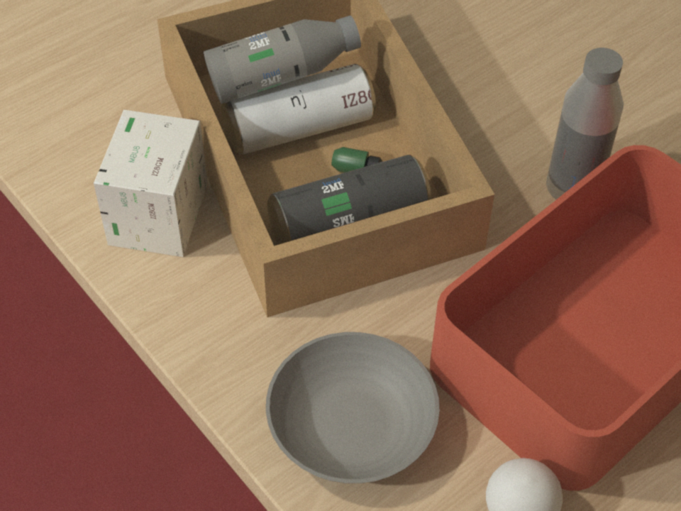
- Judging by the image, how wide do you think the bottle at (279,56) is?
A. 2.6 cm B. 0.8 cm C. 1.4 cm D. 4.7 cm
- D. 4.7 cm
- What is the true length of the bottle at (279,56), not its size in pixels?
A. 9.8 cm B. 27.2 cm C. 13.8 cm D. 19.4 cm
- C. 13.8 cm
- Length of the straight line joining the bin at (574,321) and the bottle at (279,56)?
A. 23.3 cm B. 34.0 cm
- B. 34.0 cm
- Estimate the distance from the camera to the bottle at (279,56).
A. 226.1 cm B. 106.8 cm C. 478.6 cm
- B. 106.8 cm
